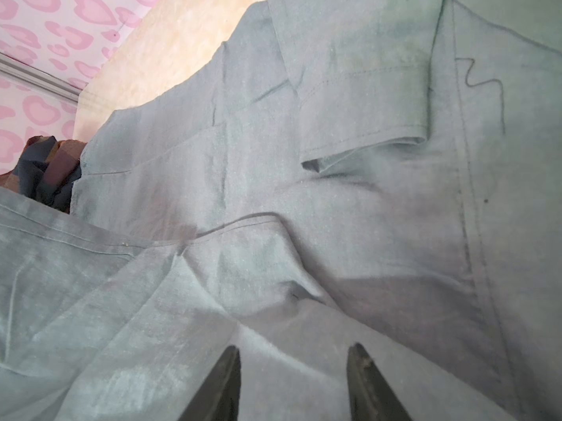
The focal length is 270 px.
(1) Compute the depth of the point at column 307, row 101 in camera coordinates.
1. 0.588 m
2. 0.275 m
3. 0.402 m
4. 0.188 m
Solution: 4.
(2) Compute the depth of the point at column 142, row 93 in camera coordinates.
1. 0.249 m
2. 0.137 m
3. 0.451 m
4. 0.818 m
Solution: 3.
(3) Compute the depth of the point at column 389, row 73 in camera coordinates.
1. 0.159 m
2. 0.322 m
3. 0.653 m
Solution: 1.
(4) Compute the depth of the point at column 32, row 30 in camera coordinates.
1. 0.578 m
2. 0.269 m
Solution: 1.
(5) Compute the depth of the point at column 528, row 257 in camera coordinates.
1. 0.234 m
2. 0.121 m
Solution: 2.
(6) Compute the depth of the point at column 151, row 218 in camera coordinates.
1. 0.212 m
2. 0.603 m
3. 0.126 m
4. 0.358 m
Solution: 4.
